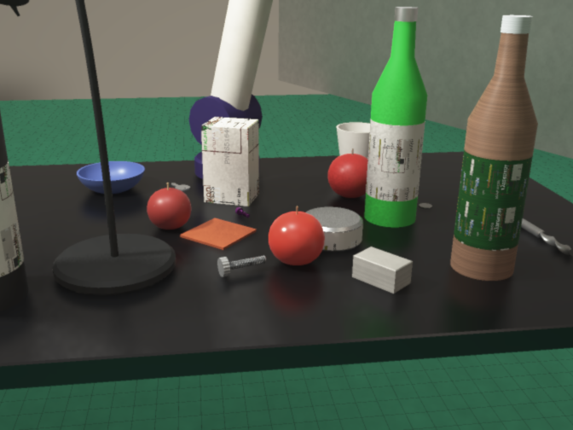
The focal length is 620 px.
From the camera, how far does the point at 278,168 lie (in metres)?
1.16

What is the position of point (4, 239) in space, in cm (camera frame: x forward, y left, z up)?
(64.7, 29.9, -2.6)

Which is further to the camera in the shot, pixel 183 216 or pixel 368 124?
pixel 368 124

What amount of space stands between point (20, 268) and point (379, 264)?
0.41m

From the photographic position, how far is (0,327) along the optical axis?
0.63 meters

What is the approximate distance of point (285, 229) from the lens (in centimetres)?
74.7

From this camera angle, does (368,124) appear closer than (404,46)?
No

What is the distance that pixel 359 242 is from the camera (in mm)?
830

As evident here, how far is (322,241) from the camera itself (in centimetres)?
76.2

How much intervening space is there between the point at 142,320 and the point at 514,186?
43.9 centimetres

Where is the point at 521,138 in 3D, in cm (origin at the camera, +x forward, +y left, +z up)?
(68.5, -25.8, 8.4)

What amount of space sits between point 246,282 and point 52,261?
256 mm

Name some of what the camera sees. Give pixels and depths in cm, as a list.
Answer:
- bolt (228, 266): 73.5 cm
- tile (218, 233): 86.2 cm
- can (338, 228): 80.4 cm
- bottle (396, 130): 84.8 cm

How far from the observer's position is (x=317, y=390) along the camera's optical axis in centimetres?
159.0

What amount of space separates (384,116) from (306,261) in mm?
239

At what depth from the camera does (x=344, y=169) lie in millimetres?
977

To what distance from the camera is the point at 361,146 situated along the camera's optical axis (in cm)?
111.5

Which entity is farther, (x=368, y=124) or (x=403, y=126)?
(x=368, y=124)
